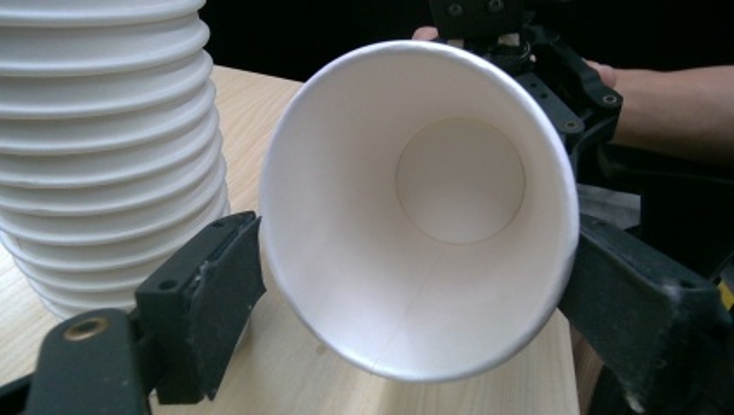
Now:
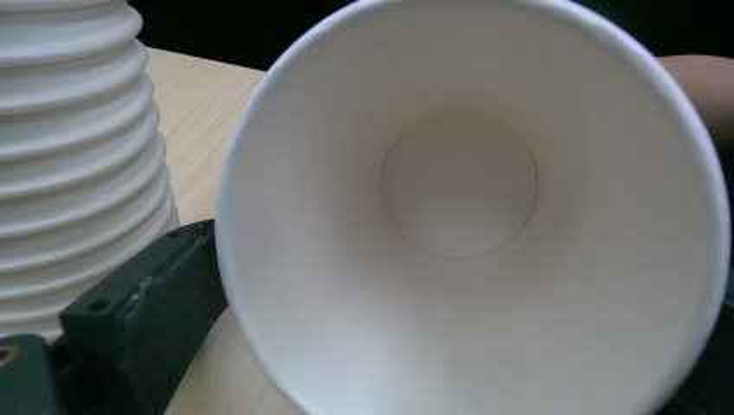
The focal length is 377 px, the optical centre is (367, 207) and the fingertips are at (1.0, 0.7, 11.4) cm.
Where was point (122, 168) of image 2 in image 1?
[187, 161]
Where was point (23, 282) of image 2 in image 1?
[97, 256]
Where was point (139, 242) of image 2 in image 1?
[197, 229]
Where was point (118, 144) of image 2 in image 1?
[185, 141]
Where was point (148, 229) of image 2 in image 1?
[205, 217]
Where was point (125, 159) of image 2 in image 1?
[190, 154]
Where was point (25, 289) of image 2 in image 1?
[104, 265]
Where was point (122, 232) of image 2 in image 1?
[182, 217]
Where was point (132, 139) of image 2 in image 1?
[197, 137]
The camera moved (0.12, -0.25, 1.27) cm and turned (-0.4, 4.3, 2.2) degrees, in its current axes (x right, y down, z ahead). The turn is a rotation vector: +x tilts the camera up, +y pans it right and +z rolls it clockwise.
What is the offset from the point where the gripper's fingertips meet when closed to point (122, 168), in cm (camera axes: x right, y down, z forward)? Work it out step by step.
Same point in image 1: (187, 161)
Lens distortion: small
With the camera's turn undone = (187, 161) rotated by (0.4, -4.3, -2.2) degrees = (149, 164)
Disparity in x = 149 − 122 = 27 px
Pixels from centre = 149 − 367 = -218 px
Depth = (focal length × move right − pixels from centre × move ahead) / disparity = (377 × 0.12 − (-218) × 1.27) / 27 = (45.24 − (-276.86)) / 27 = 322.1 / 27 = 11.9 cm
Right of the camera = (x − centre x) × depth / focal length = (122 − 367) × 11.9 / 377 = -7.7 cm
Down from the camera = (y − centre y) × depth / focal length = (168 − 207) × 11.9 / 377 = -1.2 cm
From the fingertips = (right, down, depth) − fingertips = (-7.7, -1.2, 11.9) − (1.0, 0.7, 11.4) = (-8.7, -1.9, 0.5) cm
Between the fingers? no
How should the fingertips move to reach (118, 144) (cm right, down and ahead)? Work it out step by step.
Same point in image 1: (185, 141)
Lens distortion: small
With the camera's turn undone = (185, 141) rotated by (0.4, -4.3, -2.2) degrees = (146, 143)
Disparity in x = 146 − 118 = 28 px
Pixels from centre = 146 − 367 = -221 px
Depth = (focal length × move right − pixels from centre × move ahead) / disparity = (377 × 0.12 − (-221) × 1.27) / 28 = (45.24 − (-280.67)) / 28 = 325.91 / 28 = 11.6 cm
Right of the camera = (x − centre x) × depth / focal length = (118 − 367) × 11.6 / 377 = -7.7 cm
Down from the camera = (y − centre y) × depth / focal length = (144 − 207) × 11.6 / 377 = -1.9 cm
From the fingertips = (right, down, depth) − fingertips = (-7.7, -1.9, 11.6) − (1.0, 0.7, 11.4) = (-8.7, -2.6, 0.2) cm
Between the fingers? no
